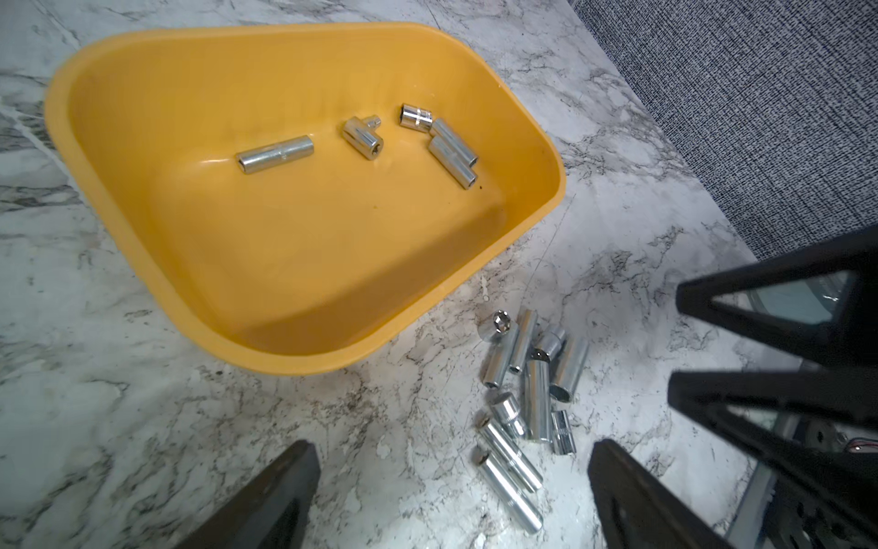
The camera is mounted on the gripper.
<question>Would 'it's to the right of the chrome socket near (x=266, y=157)' be a correct hint for locating the short socket near (x=416, y=119) in this photo?
A. yes
B. no</question>
<answer>A</answer>
<question>Swiping the long socket near (x=538, y=410) toward the gripper: right or left, from the camera's view?
A. right
B. left</question>
<answer>B</answer>
<question>Swinging the camera right or left would put the chrome socket near (x=266, y=157) closer to the centre of view. Which is it?
A. right
B. left</question>
<answer>B</answer>
